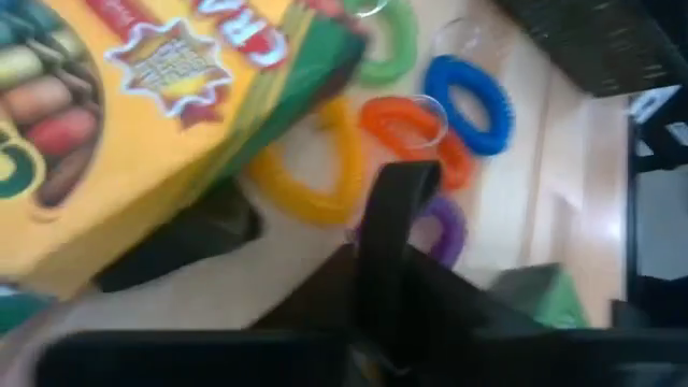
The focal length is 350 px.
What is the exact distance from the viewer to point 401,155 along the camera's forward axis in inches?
5.78

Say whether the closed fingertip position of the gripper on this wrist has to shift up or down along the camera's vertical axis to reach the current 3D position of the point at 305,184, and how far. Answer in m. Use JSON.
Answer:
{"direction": "up", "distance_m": 0.024}

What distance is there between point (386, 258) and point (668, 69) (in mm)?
235

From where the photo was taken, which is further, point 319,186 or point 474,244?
point 474,244

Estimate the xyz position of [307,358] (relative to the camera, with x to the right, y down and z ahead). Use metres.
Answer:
(-0.004, 0.017, 0.035)

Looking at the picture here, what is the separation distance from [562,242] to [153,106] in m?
0.213

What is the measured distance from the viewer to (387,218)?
79mm

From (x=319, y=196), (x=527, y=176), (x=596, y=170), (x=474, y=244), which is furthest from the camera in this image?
(x=596, y=170)

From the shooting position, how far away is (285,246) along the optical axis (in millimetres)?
117

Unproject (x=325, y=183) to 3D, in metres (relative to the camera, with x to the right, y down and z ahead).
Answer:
(-0.008, -0.005, 0.128)

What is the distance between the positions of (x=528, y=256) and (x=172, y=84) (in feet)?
0.585

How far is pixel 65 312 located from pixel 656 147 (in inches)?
22.55

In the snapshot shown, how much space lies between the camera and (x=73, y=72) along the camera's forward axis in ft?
0.213

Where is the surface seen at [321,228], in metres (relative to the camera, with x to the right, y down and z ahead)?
(-0.009, 0.011, 0.125)

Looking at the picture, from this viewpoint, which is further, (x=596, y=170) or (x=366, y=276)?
(x=596, y=170)

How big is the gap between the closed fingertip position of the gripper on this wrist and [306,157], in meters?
0.045

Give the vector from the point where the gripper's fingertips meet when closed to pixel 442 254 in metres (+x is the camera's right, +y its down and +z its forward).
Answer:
(0.026, 0.003, 0.022)

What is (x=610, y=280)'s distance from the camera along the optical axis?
8.48 inches

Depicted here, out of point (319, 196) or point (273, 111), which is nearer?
point (273, 111)

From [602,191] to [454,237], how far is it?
16.9cm

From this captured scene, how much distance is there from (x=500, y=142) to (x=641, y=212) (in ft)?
0.567

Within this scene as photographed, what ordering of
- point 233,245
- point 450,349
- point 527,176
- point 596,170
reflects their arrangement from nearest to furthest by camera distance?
point 450,349
point 233,245
point 527,176
point 596,170

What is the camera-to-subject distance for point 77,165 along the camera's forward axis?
0.061 metres

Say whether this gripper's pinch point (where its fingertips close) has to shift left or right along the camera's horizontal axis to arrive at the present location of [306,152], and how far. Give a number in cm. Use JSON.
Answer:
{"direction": "left", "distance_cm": 2.4}

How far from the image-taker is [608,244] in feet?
0.735

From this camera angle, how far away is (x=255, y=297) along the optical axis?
109 millimetres

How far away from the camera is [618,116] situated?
10.74 inches
